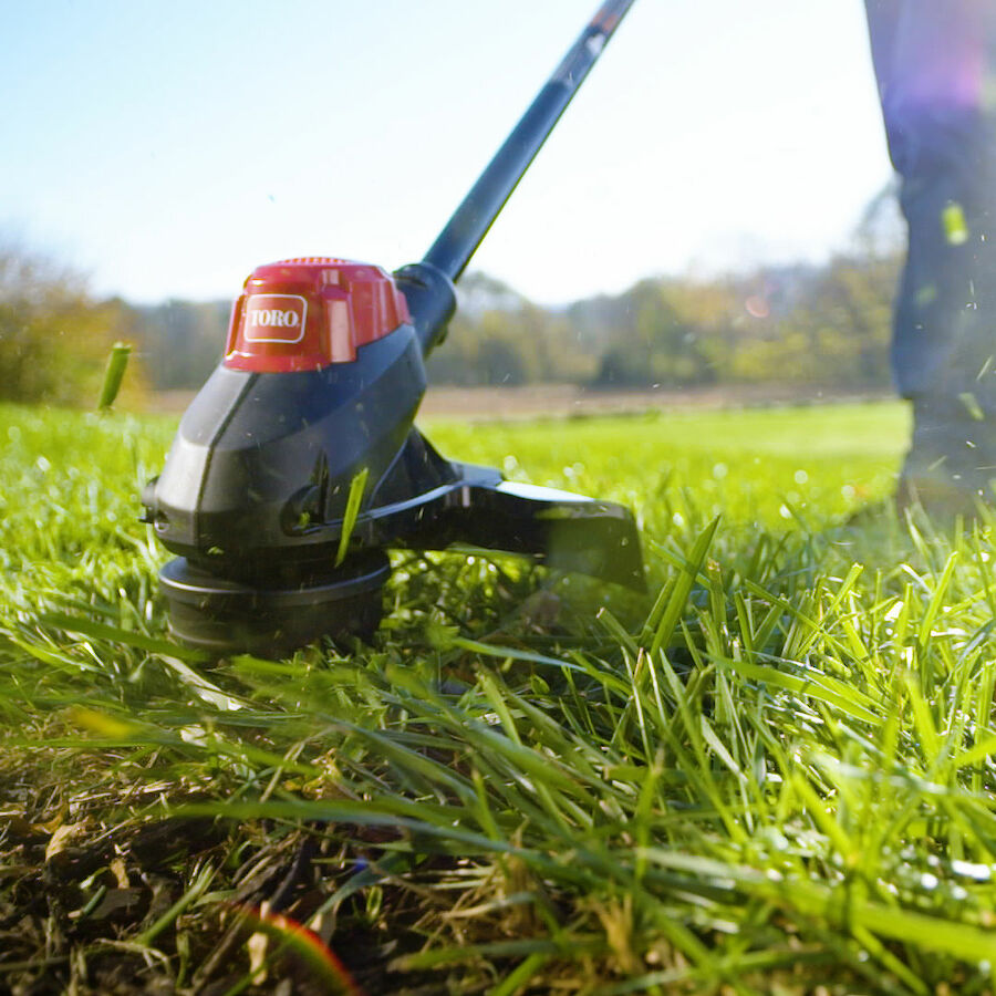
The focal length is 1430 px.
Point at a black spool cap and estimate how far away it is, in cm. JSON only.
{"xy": [272, 607], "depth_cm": 60.8}
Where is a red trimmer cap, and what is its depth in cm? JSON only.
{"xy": [311, 313], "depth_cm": 61.6}
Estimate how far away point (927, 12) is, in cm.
87.0
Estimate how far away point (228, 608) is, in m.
0.61
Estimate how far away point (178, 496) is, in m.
0.60
